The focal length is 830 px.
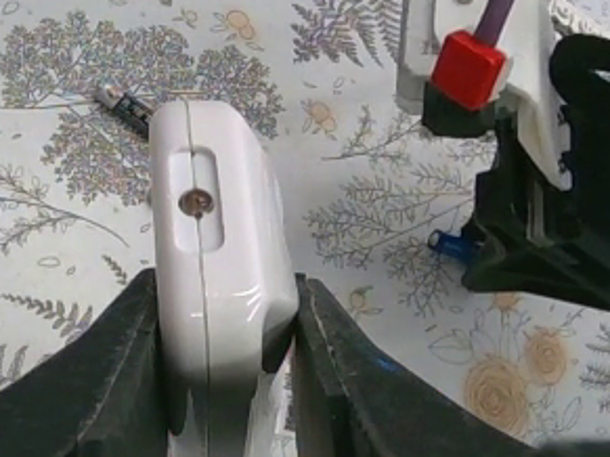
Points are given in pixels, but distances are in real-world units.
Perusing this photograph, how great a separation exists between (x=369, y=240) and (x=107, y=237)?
0.129 metres

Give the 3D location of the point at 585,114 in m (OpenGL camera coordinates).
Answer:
(0.103, 0.042, -0.309)

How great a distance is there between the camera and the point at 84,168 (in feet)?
1.104

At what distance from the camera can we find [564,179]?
0.984ft

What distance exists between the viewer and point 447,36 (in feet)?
0.834

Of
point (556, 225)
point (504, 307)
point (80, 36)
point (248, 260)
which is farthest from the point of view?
point (504, 307)

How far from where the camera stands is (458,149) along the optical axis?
1.451 ft

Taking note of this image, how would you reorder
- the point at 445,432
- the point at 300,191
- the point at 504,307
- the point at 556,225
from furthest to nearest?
the point at 504,307 → the point at 300,191 → the point at 556,225 → the point at 445,432

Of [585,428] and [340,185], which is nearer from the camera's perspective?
[340,185]

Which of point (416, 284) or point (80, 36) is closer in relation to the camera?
point (80, 36)

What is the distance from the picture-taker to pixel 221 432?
0.127 m

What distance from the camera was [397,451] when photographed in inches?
2.91

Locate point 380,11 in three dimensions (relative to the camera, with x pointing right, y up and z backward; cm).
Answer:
(4.0, 11.7, -44.2)

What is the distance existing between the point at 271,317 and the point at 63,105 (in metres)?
0.255

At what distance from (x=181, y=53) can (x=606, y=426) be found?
28.9 centimetres

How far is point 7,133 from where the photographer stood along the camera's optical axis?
0.324 m

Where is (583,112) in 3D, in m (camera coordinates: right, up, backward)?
(0.102, 0.043, -0.310)

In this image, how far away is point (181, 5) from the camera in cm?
38.1

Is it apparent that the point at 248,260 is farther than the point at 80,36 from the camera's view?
No

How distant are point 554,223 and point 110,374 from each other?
229 mm

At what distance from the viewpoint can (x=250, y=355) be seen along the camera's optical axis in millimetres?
111

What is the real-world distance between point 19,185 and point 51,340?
0.063m

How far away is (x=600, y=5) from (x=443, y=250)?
0.763ft
